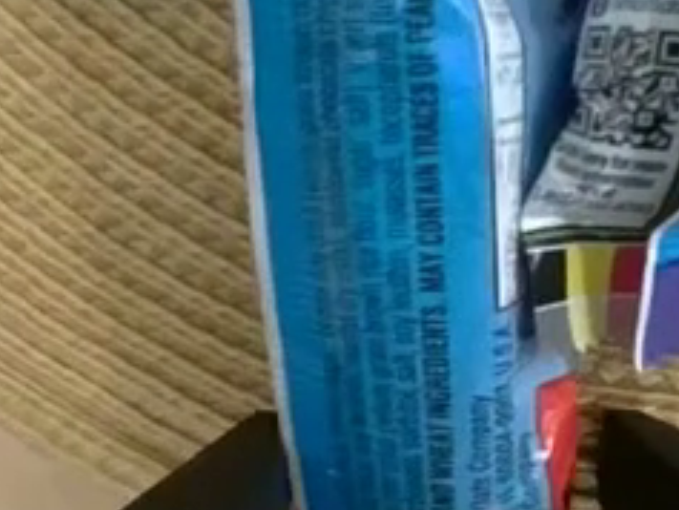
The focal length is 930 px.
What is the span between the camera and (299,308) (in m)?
0.089

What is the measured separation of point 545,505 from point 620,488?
0.010 meters

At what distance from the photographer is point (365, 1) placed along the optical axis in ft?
0.249

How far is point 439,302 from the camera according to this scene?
0.274 ft

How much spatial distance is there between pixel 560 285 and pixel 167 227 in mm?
55

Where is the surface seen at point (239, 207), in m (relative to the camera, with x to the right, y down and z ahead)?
(-0.012, -0.006, 0.117)

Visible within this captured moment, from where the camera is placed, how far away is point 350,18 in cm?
7.7

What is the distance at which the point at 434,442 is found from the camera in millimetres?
89

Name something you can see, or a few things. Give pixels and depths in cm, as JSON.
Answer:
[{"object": "bright blue bar", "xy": [391, 199], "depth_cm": 8.1}]

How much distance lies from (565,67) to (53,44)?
67mm

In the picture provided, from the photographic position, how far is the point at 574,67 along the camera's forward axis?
8.1 cm

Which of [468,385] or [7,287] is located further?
[7,287]

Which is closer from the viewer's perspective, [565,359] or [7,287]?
[565,359]

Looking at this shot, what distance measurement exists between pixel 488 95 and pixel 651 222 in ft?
0.063

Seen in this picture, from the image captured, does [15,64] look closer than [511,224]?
No

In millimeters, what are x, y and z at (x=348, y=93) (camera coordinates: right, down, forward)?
(1, -14, 79)

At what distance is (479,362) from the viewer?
85 millimetres

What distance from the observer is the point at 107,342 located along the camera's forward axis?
0.127 metres
